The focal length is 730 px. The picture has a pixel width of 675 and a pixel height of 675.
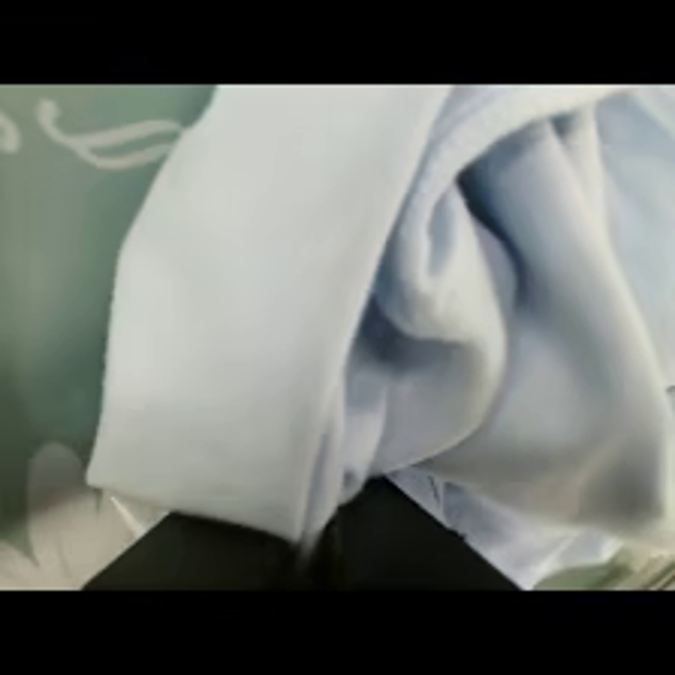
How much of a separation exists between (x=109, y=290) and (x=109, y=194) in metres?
0.018

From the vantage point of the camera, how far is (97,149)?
0.121 meters

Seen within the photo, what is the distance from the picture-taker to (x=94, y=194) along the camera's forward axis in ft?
0.408

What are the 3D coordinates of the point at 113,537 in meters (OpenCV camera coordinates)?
(-0.044, 0.041, 0.159)

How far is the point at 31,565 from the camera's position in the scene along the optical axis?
0.482 feet

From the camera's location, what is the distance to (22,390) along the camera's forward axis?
0.426ft

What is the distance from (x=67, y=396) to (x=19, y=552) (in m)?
0.035

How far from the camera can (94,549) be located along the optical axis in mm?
157

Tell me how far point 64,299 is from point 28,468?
0.111ft

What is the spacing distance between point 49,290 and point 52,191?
0.018 metres

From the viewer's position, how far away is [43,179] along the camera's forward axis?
0.384ft

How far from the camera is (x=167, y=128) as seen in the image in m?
0.129

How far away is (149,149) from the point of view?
128 millimetres

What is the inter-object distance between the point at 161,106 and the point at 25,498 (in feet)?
0.255

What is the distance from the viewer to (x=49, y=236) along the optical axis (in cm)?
12.2

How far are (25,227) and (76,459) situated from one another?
49 mm

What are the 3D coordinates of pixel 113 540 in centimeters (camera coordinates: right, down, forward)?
(-4.4, 4.2, 15.9)

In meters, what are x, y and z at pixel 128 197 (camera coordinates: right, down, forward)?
(-0.033, -0.027, 0.129)
